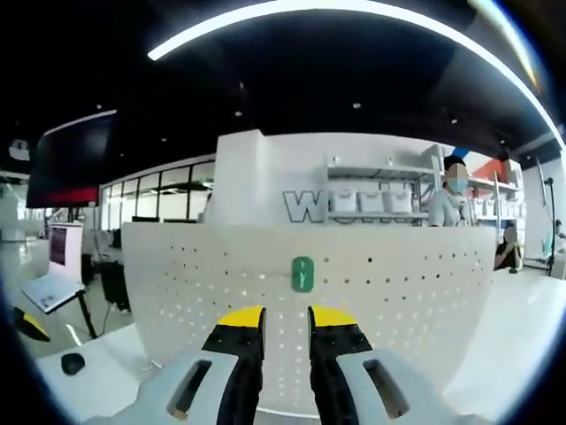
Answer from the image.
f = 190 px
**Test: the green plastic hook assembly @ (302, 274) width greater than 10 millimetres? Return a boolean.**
true

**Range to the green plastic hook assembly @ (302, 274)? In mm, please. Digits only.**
214

